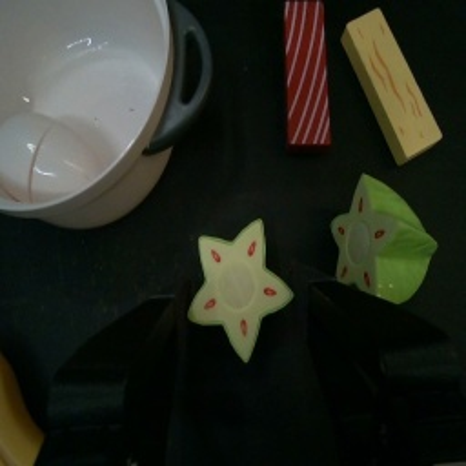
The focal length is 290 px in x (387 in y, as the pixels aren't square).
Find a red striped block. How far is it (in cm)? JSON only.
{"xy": [306, 73], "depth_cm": 18.0}
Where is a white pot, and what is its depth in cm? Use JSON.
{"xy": [82, 110], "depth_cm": 17.8}
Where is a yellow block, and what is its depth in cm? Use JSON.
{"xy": [392, 82], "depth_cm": 17.9}
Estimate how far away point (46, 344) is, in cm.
16.5
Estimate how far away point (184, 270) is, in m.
0.171
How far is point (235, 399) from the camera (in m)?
0.161
